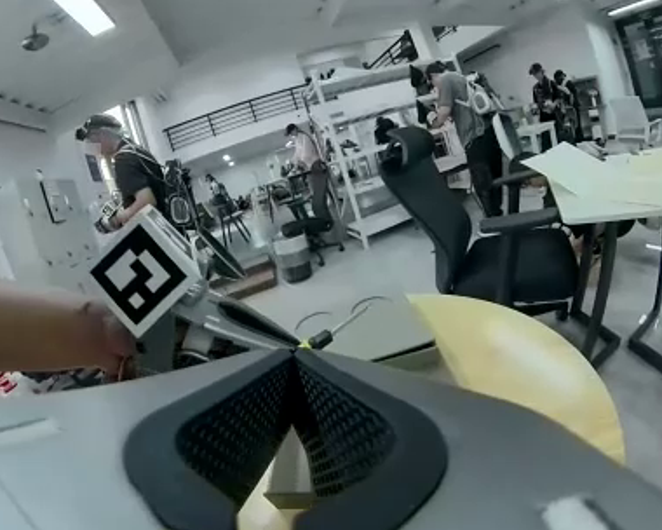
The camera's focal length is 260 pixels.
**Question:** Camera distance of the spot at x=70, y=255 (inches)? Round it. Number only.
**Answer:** 76

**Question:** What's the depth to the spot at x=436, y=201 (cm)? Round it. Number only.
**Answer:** 112

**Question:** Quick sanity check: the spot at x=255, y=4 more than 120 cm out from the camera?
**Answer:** yes

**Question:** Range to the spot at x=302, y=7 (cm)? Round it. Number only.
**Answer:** 218

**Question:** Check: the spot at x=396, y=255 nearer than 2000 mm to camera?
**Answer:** no

